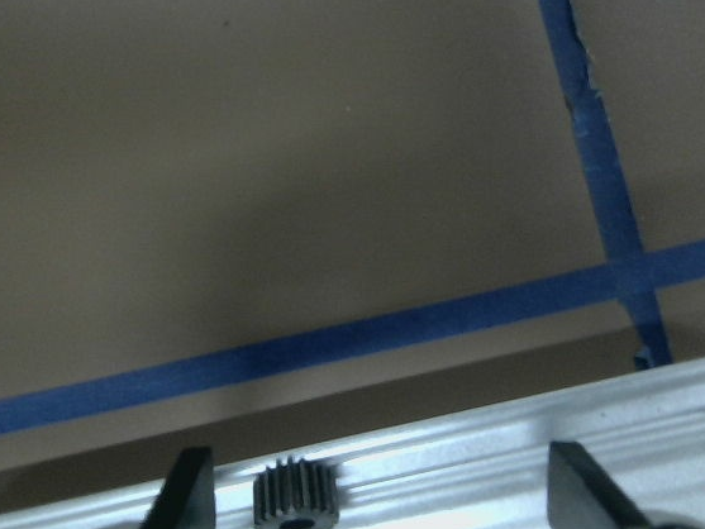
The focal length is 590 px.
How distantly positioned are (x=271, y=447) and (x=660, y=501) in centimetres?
10.6

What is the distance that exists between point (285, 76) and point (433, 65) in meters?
0.044

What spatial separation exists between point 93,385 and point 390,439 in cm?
8.9

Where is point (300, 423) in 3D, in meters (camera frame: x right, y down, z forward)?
(-0.015, 0.045, 0.169)

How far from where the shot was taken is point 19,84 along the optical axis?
0.179m

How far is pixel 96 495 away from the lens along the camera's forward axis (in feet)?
0.555

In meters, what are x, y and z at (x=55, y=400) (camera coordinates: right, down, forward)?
(-0.089, 0.041, 0.174)

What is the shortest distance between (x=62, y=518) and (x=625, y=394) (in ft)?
0.531

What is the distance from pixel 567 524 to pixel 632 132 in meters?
0.105

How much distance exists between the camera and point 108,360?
0.174 meters

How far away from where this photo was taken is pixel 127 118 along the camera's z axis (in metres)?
0.177

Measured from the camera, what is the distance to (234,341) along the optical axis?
17.1 cm

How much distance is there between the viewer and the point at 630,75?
16.8 centimetres

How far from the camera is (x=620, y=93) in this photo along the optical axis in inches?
6.61

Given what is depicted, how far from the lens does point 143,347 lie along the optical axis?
173 mm

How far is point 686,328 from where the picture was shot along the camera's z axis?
0.538ft

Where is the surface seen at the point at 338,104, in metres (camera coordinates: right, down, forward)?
(-0.004, -0.047, 0.173)
